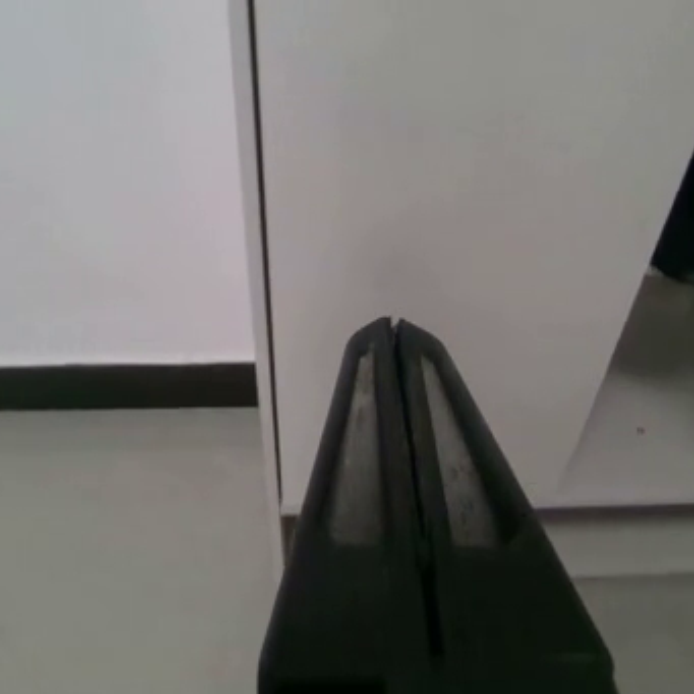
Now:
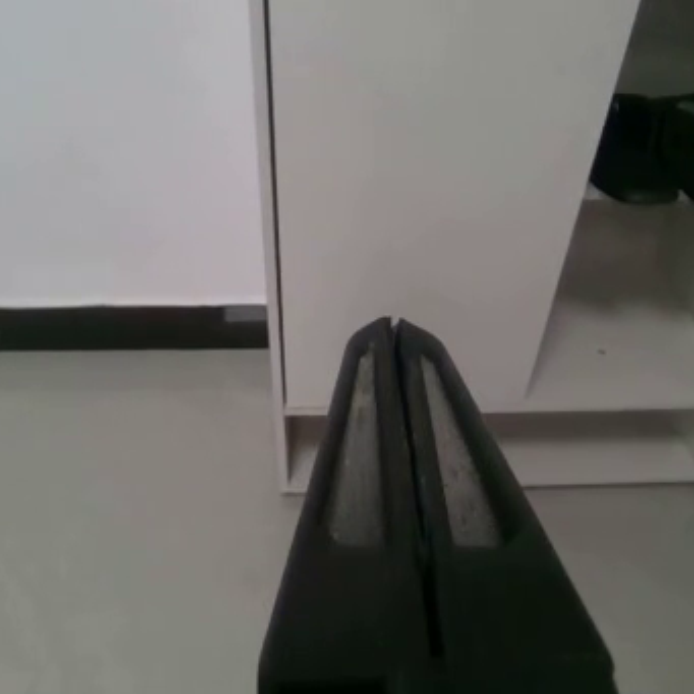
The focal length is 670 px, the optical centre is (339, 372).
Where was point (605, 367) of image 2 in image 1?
[646, 450]
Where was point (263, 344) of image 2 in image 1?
[254, 402]
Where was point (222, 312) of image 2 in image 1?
[211, 370]
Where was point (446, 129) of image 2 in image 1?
[479, 211]
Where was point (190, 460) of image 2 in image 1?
[173, 547]
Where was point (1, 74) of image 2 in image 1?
out of view
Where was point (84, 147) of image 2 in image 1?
[52, 196]
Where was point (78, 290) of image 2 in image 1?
[50, 347]
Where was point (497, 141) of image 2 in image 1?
[541, 225]
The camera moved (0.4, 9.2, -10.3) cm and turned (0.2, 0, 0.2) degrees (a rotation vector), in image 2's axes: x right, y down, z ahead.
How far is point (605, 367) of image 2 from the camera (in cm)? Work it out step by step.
Same point in image 1: (646, 450)
Lens distortion: small
Corrected for the turn = (646, 450) rotated by (-0.2, 0, -0.2) degrees = (646, 451)
Disparity in y = 451 - 367 = 84 px
Pixels from centre = 451 - 372 = 79 px
Depth = (focal length * move down - pixels from centre * move ahead) / disparity = (670 * 9.2 - 79 * (-10.3)) / 84 = (6164 - (-813.7)) / 84 = 6977.7 / 84 = 83.1 cm
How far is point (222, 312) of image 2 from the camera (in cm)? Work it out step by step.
Same point in image 1: (211, 370)
Lens distortion: small
Corrected for the turn = (211, 370) rotated by (-0.2, 0, -0.2) degrees = (211, 373)
Disparity in y = 373 - 312 = 61 px
Pixels from centre = 373 - 372 = 1 px
Depth = (focal length * move down - pixels from centre * move ahead) / disparity = (670 * 9.2 - 1 * (-10.3)) / 61 = (6164 - (-10.3)) / 61 = 6174.3 / 61 = 101.2 cm
